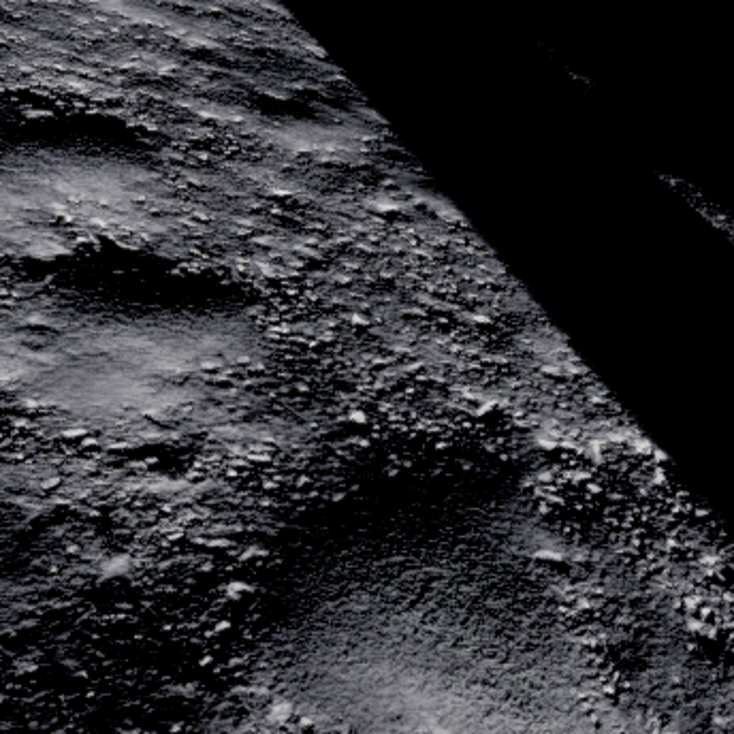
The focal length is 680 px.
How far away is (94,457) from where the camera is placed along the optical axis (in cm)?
180

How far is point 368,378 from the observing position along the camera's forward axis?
7.86 ft

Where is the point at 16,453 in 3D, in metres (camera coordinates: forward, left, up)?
(1.73, 0.85, -0.20)

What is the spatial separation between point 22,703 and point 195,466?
650 millimetres

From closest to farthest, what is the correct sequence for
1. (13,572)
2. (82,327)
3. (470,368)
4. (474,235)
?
(13,572)
(82,327)
(470,368)
(474,235)

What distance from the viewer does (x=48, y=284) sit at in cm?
218

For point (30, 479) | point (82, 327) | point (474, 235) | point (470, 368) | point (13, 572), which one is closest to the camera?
point (13, 572)

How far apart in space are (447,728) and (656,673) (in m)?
0.68

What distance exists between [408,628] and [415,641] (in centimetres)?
3

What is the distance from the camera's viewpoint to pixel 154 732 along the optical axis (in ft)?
4.66

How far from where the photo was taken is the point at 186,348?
2.19 m

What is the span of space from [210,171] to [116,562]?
1954 mm

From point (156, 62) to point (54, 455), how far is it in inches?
110

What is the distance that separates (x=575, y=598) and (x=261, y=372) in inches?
45.6

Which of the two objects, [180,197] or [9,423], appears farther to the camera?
[180,197]

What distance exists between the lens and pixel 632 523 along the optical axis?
7.68ft

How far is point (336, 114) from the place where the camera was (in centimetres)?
412

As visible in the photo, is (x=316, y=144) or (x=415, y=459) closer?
(x=415, y=459)

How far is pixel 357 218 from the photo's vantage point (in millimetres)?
3218

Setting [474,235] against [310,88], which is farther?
[310,88]

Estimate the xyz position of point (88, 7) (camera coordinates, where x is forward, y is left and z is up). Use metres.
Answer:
(3.99, 1.68, 2.19)

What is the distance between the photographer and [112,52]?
3631mm

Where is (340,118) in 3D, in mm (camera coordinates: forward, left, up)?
(4094, 164, 1556)
